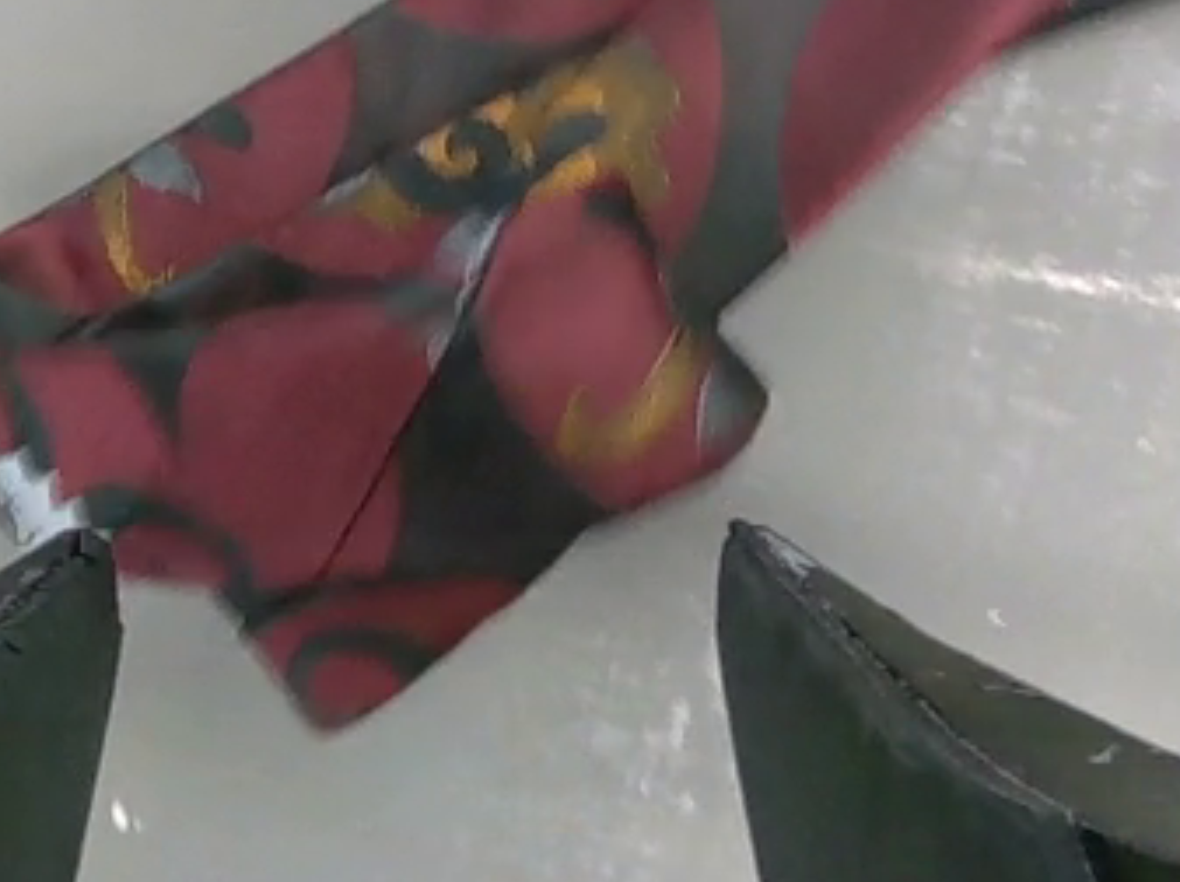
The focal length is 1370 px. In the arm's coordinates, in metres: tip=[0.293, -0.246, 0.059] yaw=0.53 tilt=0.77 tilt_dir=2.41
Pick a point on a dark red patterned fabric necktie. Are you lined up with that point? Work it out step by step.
Dark red patterned fabric necktie: pixel (372, 334)
Spot straight below the gripper: (490, 492)
Gap right in the picture ≈ -0.014 m
Gap up in the picture ≈ 0.021 m
Picture right, in the arm's axes = (cos(yaw), sin(yaw)) = (cos(0.53), sin(0.53)) = (0.863, 0.506)
Picture up, in the arm's axes = (-sin(yaw), cos(yaw)) = (-0.506, 0.863)
Move = gap right × picture right + gap up × picture up = -0.014 × (0.863, 0.506) + 0.021 × (-0.506, 0.863) = (-0.023, 0.011) m
New position = tip + move = (0.293, -0.246) + (-0.023, 0.011) = (0.270, -0.235) m
Length of the move = √((-0.023)² + 0.011²) = 0.025 m
Lined up (within 0.02 m)? 0.025 ≥ 0.02, so no
